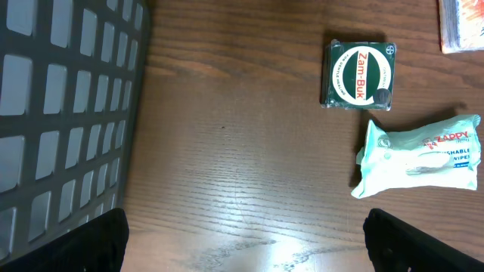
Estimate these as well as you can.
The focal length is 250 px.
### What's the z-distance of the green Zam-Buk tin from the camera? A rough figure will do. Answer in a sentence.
The green Zam-Buk tin lies at roughly 9 in from the camera.

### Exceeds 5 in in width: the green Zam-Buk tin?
Nope.

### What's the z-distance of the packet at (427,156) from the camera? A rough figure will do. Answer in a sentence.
The packet at (427,156) has a depth from the camera of 9 in.

